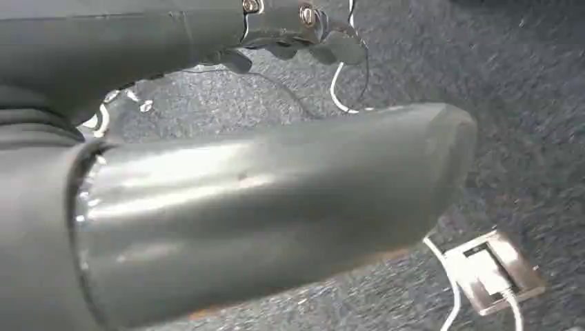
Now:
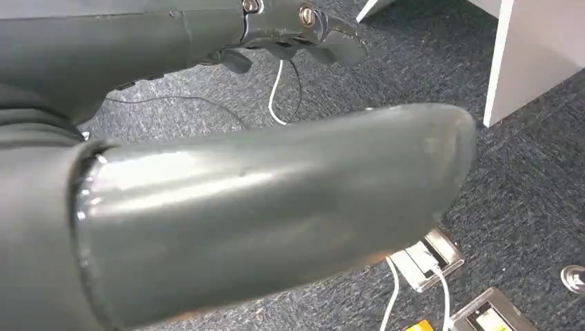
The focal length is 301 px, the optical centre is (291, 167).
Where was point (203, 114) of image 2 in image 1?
[260, 91]
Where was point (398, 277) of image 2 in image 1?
[459, 294]
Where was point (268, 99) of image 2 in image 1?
[330, 81]
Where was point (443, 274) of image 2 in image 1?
[515, 300]
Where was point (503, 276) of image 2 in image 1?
out of view
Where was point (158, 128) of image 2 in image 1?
[215, 102]
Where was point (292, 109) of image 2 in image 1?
[355, 93]
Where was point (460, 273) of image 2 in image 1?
[537, 303]
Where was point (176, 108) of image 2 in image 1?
[235, 83]
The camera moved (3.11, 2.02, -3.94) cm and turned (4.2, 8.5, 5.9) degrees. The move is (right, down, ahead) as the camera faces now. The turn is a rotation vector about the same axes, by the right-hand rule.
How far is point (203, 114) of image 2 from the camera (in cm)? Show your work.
In image 1: (260, 91)
Lens distortion: small
With the camera's turn undone = (260, 91) rotated by (-4.2, -8.5, -5.9) degrees = (208, 118)
Parallax in x = 208 − 203 = 5 px, too small to triangulate
Depth by eye ≈ 93.1 cm
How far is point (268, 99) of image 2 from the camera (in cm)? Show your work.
In image 1: (330, 81)
Lens distortion: small
With the camera's turn undone = (330, 81) rotated by (-4.2, -8.5, -5.9) degrees = (277, 104)
Parallax in x = 277 − 268 = 9 px, too small to triangulate
Depth by eye ≈ 90.2 cm
